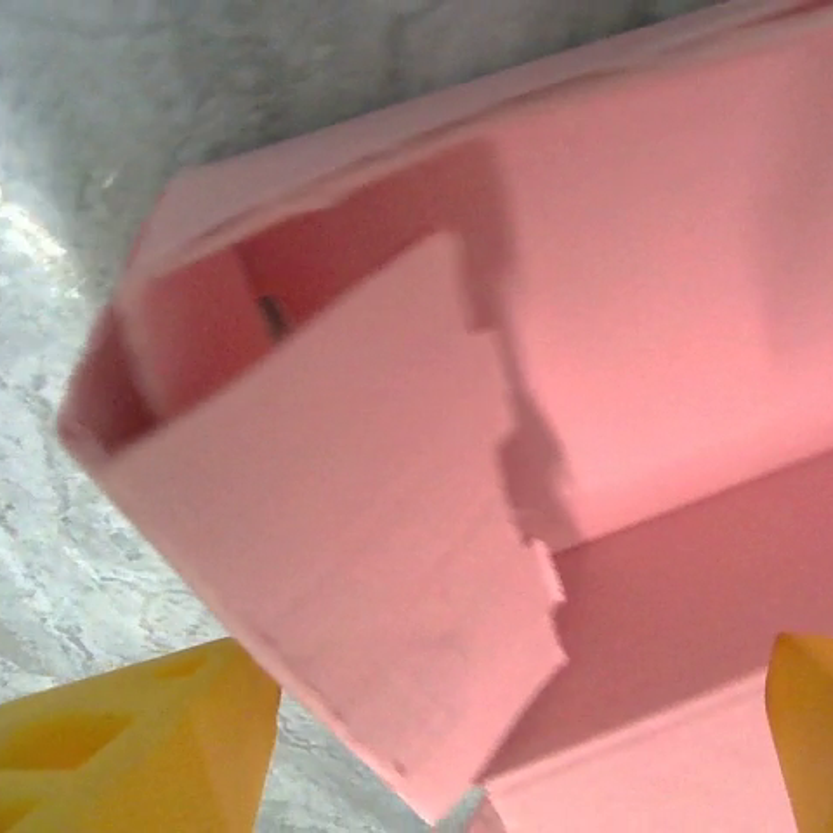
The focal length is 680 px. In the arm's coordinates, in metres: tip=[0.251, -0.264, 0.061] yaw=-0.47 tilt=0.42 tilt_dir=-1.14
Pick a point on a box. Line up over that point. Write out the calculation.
Box: pixel (538, 386)
Going straight down, the gripper lands at: (490, 596)
Offset right in the image ≈ 0.018 m
Offset up in the image ≈ 0.016 m
Image right, in the arm's axes = (cos(yaw), sin(yaw)) = (cos(-0.47), sin(-0.47)) = (0.892, -0.453)
Image up, in the arm's axes = (-sin(yaw), cos(yaw)) = (0.453, 0.892)
Move = offset right × image right + offset up × image up = 0.018 × (0.892, -0.453) + 0.016 × (0.453, 0.892) = (0.023, 0.006) m
New position = tip + move = (0.251, -0.264) + (0.023, 0.006) = (0.274, -0.258) m
Distance to move = √(0.023² + 0.006²) = 0.024 m
Lined up before moving (within 0.02 m)? 0.024 ≥ 0.02, so no
